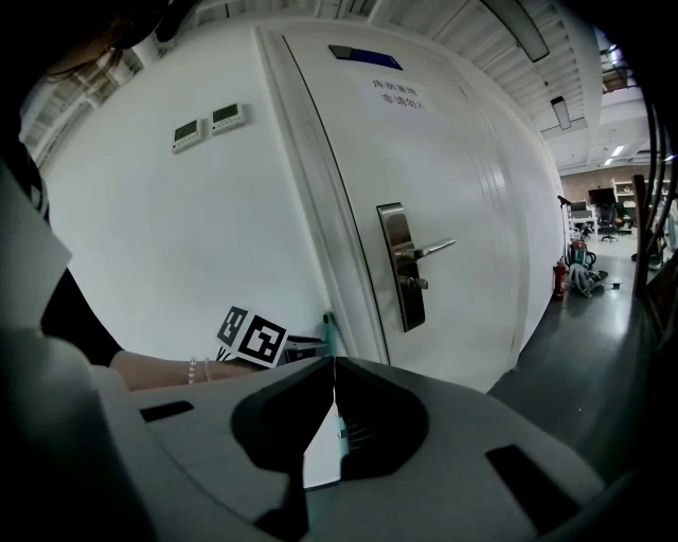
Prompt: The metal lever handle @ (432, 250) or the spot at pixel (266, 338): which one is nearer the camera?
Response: The spot at pixel (266, 338)

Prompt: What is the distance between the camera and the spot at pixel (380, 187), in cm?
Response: 35.5 centimeters

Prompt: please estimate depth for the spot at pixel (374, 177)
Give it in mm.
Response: 349 millimeters

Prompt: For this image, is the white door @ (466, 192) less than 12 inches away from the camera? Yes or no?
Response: No

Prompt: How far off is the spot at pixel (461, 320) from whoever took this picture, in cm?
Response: 46.6 centimeters

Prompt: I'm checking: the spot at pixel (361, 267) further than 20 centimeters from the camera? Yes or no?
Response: Yes

